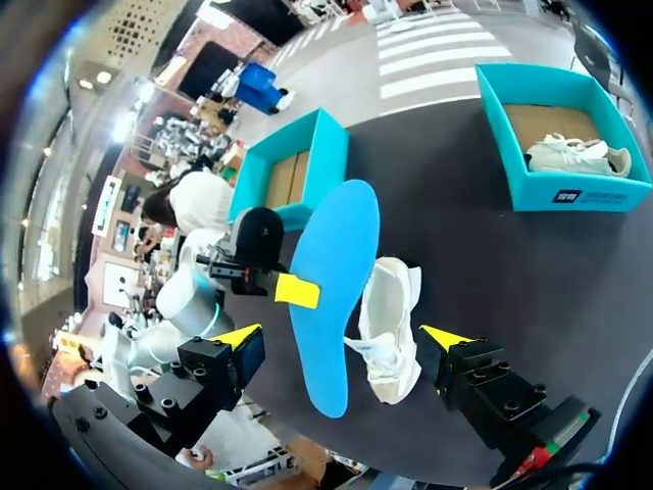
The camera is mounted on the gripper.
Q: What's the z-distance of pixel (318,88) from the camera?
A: 215.5 centimetres
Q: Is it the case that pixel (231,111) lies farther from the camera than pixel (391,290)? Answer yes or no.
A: yes
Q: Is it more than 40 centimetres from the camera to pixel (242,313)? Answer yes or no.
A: yes
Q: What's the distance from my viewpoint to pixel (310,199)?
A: 45.1 centimetres
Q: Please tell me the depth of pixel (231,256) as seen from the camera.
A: 23.1 centimetres
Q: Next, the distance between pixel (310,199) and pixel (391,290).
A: 25.2 centimetres
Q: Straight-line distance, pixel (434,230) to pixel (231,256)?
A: 36.7 centimetres
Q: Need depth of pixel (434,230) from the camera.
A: 40.7 centimetres
